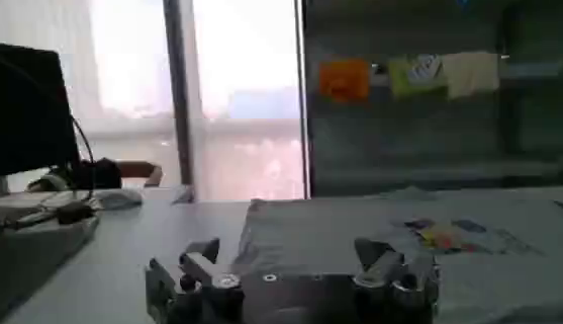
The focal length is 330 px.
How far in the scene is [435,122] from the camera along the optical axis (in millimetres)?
1612

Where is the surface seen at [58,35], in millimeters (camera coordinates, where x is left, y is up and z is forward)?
(1290, 726, 1858)

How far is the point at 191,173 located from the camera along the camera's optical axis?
76.17 inches

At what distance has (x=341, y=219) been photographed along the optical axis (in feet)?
2.000

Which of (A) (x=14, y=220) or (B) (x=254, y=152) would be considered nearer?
(A) (x=14, y=220)

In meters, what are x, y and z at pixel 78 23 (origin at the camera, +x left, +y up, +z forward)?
(1.161, 0.787, 1.844)

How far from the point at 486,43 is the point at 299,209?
4.690 ft

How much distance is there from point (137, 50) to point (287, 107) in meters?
0.912

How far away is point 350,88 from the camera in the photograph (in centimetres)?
122.0

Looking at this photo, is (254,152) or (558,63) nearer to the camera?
(558,63)

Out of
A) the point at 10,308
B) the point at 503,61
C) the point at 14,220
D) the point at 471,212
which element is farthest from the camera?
the point at 503,61

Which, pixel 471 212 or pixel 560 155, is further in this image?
pixel 560 155

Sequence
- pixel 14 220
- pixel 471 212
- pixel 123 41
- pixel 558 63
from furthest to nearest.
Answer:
pixel 123 41
pixel 558 63
pixel 14 220
pixel 471 212

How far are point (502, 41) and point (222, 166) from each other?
1503 millimetres

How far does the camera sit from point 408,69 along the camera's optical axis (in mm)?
1225

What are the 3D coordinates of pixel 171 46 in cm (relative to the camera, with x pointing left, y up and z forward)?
(61.4, 64.2, 182.3)

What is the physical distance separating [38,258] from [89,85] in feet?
5.631

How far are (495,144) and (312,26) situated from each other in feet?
3.380

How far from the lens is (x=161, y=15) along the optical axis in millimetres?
1815

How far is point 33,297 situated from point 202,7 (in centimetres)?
172.2

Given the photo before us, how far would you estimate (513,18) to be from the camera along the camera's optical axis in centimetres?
145.5

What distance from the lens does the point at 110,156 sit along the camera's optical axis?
1.964m

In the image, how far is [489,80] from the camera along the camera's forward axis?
4.004 feet
